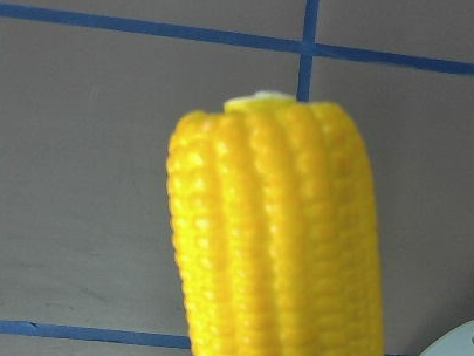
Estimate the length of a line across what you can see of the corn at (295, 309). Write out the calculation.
Physical span: about 4.6 cm
Edge pixels: (188, 320), (381, 301)
Span in pixels = sqrt((381 - 188)^2 + (320 - 301)^2) = 194 px
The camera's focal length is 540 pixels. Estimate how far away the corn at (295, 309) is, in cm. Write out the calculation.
Depth = focal length * physical span / span in pixels = 540 * 4.6 / 194 = 12.8 cm
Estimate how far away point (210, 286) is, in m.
0.120
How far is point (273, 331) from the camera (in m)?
0.118
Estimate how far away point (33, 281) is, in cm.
41.7
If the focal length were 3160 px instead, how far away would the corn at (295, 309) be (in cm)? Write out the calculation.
Depth = focal length * physical span / span in pixels = 3160 * 4.6 / 194 = 74.9 cm
